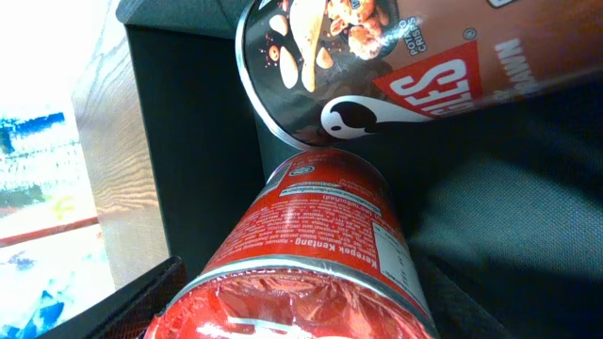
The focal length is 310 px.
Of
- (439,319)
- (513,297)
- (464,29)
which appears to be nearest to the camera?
(464,29)

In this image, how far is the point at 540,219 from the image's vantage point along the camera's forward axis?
11.1 cm

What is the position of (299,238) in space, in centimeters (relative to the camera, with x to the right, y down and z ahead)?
(0.0, 1.8, 7.6)

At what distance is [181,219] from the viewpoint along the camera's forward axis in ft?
0.607

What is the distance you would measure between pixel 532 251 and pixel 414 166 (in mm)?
55

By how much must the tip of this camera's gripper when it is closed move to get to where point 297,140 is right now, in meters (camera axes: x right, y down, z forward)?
(0.000, -0.045, 0.021)

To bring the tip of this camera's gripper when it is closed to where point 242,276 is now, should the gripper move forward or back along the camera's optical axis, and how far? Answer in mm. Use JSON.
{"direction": "back", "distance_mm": 26}

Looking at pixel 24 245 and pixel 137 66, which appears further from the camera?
pixel 24 245

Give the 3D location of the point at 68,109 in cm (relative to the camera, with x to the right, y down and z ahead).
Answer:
(-67.1, -17.0, 88.1)

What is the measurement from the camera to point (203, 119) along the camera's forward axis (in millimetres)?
192

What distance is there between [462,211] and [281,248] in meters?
0.093

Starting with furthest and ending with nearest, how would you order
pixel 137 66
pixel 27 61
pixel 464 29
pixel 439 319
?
pixel 27 61 > pixel 137 66 > pixel 439 319 > pixel 464 29

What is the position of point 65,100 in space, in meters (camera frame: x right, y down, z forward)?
(-0.676, -0.197, 0.877)

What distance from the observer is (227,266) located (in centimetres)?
7.2

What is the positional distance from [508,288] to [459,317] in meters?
0.068

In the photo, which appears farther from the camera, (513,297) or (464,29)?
(513,297)

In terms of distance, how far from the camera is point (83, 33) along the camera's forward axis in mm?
525

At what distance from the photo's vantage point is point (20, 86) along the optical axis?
81.0 centimetres

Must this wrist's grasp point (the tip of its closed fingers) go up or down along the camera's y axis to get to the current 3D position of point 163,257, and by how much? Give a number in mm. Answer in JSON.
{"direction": "down", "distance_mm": 91}

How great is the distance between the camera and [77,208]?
885 millimetres

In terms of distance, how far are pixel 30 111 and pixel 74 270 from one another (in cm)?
46.2

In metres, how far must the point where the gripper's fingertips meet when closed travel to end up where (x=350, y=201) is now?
0.029

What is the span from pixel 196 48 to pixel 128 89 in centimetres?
28.3

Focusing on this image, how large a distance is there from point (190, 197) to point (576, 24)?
18.3 centimetres

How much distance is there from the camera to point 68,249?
0.867 metres

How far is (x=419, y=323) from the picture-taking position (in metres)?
0.064

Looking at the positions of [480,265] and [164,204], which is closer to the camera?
[480,265]
